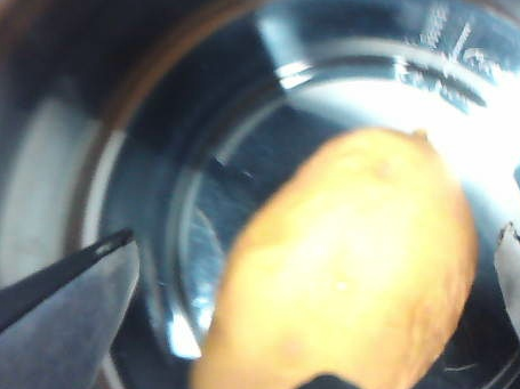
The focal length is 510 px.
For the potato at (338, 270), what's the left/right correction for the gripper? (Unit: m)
right 0.005 m
